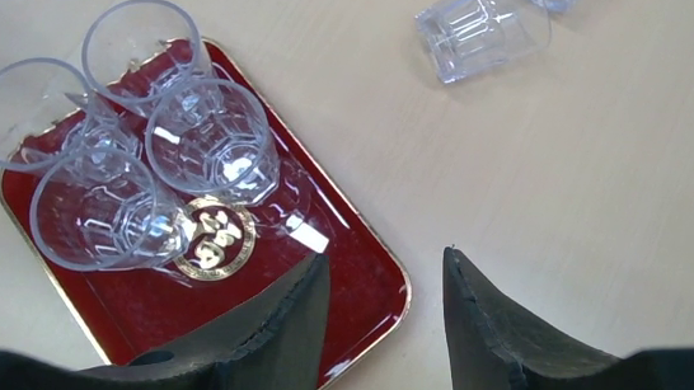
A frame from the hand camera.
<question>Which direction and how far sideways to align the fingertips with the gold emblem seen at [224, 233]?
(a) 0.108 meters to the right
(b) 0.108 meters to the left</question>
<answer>b</answer>
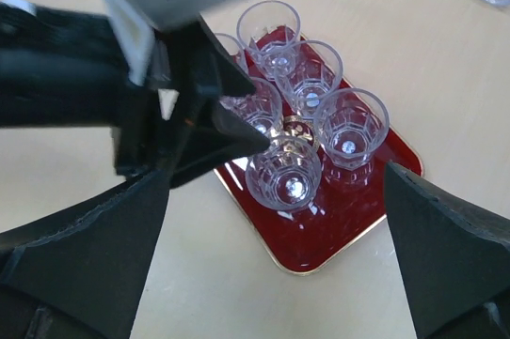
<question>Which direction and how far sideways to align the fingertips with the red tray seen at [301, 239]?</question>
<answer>0.018 meters to the right</answer>
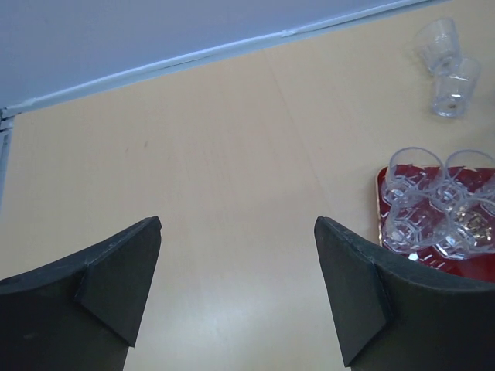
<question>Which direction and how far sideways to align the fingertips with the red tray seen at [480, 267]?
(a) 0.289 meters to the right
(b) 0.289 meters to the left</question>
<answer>a</answer>
